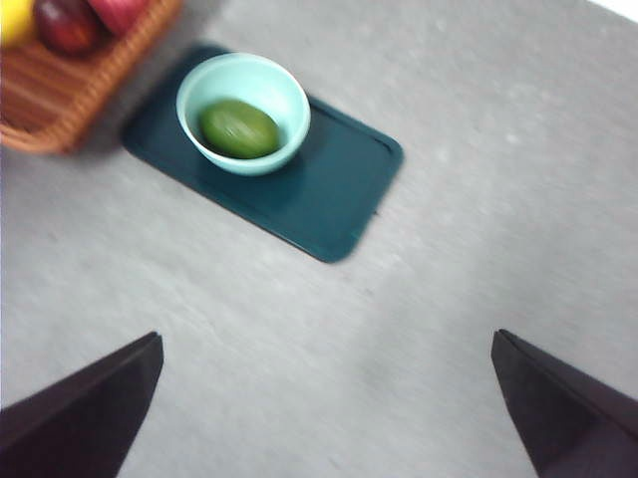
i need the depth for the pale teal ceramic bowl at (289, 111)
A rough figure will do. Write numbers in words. eighteen inches
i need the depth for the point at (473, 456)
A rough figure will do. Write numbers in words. fifteen inches
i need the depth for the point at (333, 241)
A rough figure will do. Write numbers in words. eighteen inches
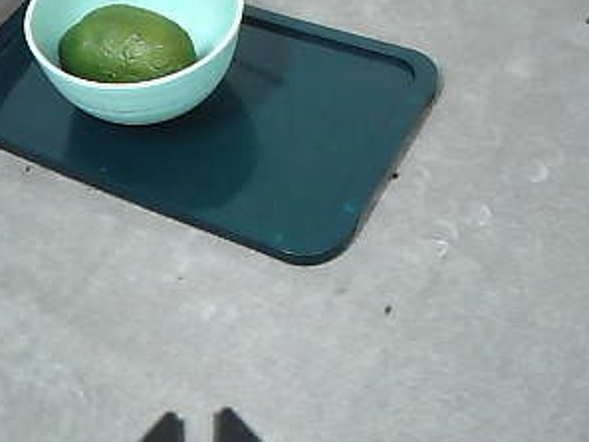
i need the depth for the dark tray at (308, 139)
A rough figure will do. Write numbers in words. twenty inches
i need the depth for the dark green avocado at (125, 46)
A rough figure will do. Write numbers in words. nineteen inches
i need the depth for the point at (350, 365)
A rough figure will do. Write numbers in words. sixteen inches
